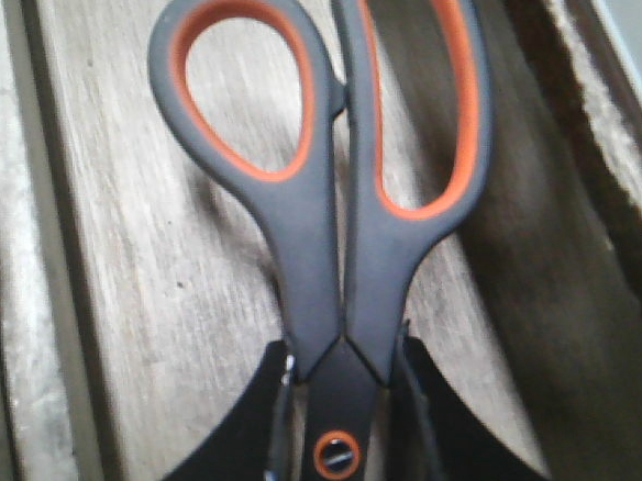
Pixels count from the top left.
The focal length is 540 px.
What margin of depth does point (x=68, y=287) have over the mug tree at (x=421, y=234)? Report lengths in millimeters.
The camera can't see the mug tree from here.
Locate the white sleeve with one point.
I don't see the white sleeve anywhere in the frame.
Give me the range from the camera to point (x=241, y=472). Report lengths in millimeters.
70 mm.
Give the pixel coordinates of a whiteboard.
This photo doesn't show any whiteboard.
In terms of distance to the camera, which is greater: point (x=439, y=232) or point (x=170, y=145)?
Point (x=170, y=145).
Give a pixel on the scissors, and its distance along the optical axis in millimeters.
(x=332, y=235), 114 mm
